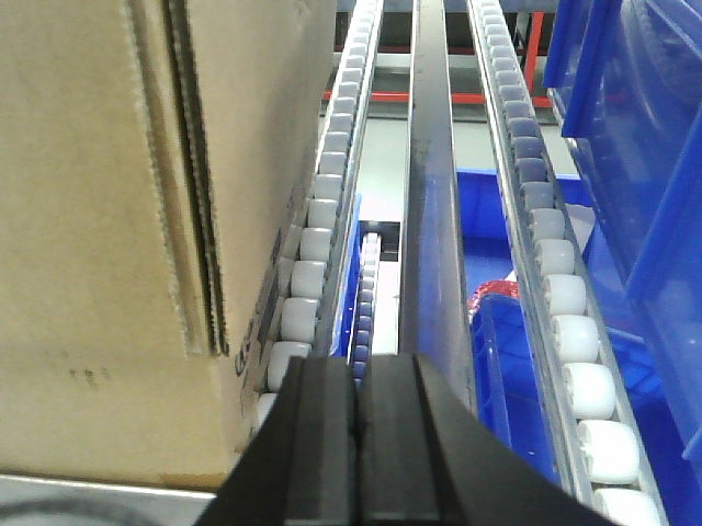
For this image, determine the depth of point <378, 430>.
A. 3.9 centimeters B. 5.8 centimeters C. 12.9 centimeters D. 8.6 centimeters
D.
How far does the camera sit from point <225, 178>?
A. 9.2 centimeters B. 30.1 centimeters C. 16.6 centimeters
C.
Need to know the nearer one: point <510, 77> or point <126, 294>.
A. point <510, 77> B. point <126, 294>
B.
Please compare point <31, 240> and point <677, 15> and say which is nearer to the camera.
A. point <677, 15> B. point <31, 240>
B.
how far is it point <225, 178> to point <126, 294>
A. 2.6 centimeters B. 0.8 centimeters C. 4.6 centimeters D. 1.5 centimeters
C.
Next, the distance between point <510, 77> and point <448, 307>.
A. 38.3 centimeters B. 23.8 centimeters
A.
